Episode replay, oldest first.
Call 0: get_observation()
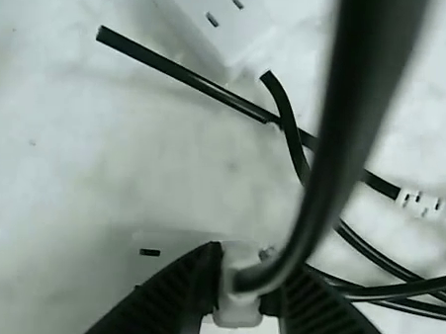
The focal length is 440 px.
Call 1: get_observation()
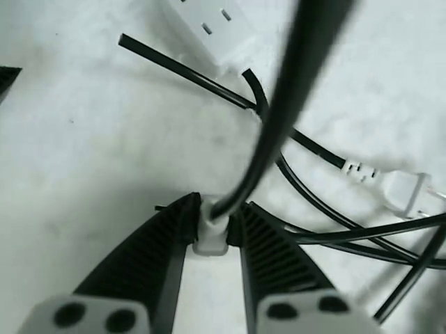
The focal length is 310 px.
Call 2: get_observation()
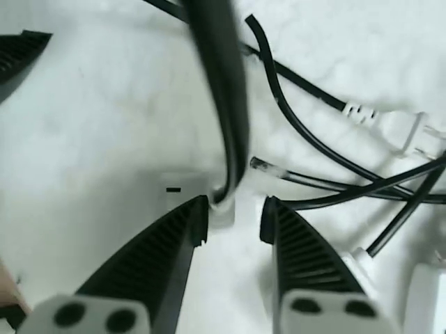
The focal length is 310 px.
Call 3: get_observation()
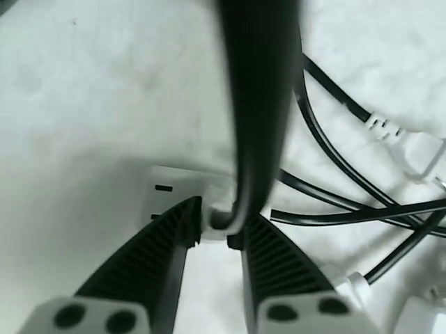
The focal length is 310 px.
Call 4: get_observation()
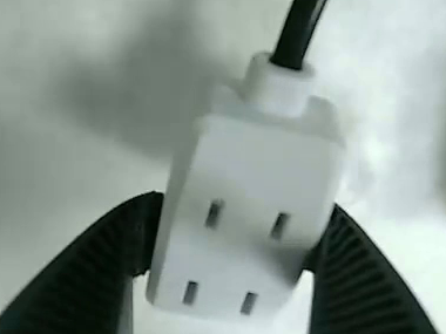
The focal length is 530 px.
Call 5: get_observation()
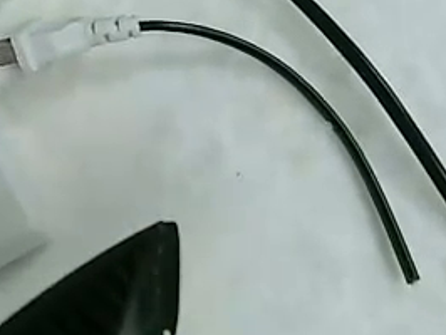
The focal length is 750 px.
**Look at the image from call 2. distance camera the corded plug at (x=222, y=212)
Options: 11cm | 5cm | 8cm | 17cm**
17cm

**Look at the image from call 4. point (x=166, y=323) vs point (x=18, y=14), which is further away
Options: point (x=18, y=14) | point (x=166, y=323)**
point (x=166, y=323)

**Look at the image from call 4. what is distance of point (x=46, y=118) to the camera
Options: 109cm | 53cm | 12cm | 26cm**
12cm

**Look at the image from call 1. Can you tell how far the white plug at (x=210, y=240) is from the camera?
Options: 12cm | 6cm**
12cm

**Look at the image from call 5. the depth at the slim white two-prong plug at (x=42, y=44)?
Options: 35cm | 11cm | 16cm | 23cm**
23cm

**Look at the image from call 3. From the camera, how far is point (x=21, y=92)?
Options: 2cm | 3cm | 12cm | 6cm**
12cm

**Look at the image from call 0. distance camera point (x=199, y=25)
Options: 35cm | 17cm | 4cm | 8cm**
17cm

